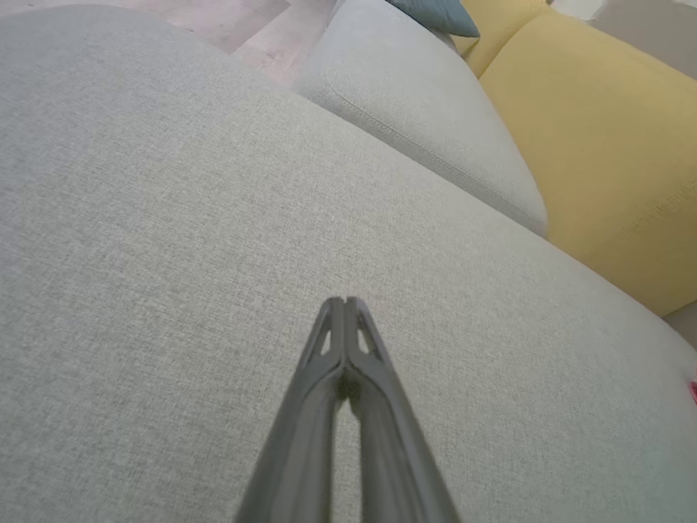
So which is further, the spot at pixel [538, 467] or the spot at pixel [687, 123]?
the spot at pixel [687, 123]

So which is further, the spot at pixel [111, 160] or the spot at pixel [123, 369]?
the spot at pixel [111, 160]

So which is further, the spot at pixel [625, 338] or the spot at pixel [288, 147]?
the spot at pixel [625, 338]

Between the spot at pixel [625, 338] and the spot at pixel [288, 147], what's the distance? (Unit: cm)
approximately 42.3 cm

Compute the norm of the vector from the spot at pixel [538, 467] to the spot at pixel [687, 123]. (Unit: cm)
approximately 72.7 cm

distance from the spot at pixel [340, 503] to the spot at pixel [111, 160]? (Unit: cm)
approximately 22.1 cm

